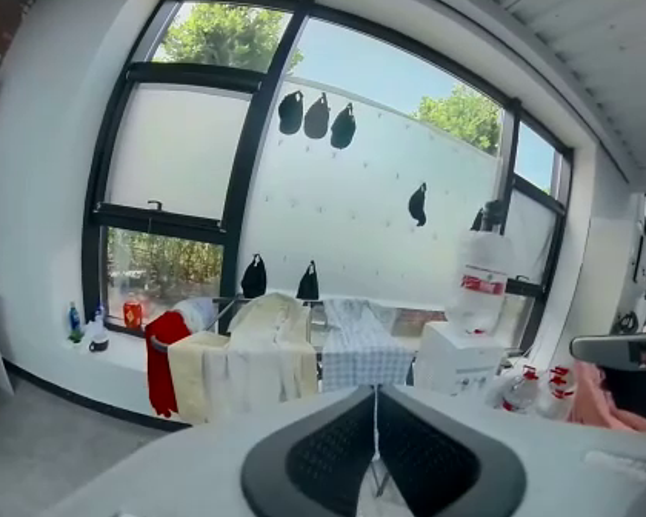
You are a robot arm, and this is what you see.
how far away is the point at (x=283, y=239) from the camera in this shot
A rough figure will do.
1.3 m
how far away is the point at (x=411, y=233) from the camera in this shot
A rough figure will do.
1.4 m
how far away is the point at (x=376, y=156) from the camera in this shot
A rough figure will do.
1.3 m
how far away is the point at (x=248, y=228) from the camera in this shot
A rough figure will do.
1.3 m
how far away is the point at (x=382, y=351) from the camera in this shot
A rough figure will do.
0.6 m
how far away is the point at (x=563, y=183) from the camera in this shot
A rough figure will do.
1.5 m
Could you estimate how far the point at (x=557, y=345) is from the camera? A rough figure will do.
1.4 m
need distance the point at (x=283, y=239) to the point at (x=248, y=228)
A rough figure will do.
0.2 m
